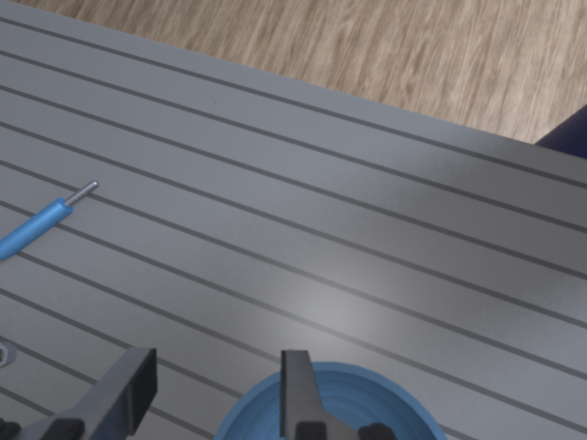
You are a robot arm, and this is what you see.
[INFO] sensor-to-spot at pixel (554, 352) distance: 14.7 cm
[INFO] the plug at (38, 224) ↔ the spot at pixel (33, 279) distance: 2.7 cm
[INFO] distance from camera to the plug at (38, 224): 17.0 cm
[INFO] d_depth(the spot at pixel (66, 48), the spot at pixel (528, 226)): 4.2 cm
[INFO] the spot at pixel (211, 300) camera depth: 16.4 cm
[INFO] depth of the spot at pixel (147, 64): 19.3 cm
[INFO] depth reading for the spot at pixel (33, 279): 17.3 cm
